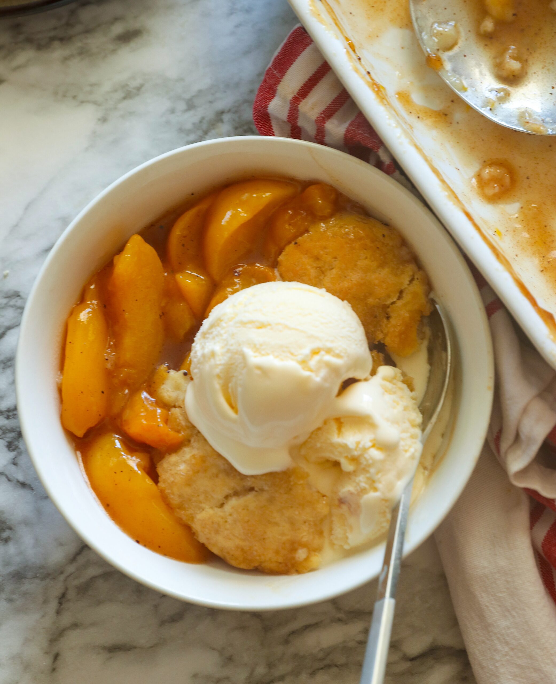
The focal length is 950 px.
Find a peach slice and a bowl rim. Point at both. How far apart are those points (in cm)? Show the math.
Peach slice: at (136, 311), depth ≈ 32.4 cm
Bowl rim: at (25, 419), depth ≈ 30.9 cm
Gap in the image plane ≈ 4.9 cm
Depth gap = 32.4 - 30.9 = 1.5 cm
Straight-line distance = √(gap in the image plane² + depth gap²) = √(4.9² + 1.5²) = 5.1 cm
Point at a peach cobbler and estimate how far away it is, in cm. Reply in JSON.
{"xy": [249, 377], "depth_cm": 29.9}
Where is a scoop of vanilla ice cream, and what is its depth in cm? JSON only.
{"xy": [271, 370], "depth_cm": 29.8}
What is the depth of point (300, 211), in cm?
33.7
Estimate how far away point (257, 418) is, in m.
0.302
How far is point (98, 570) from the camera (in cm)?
34.2
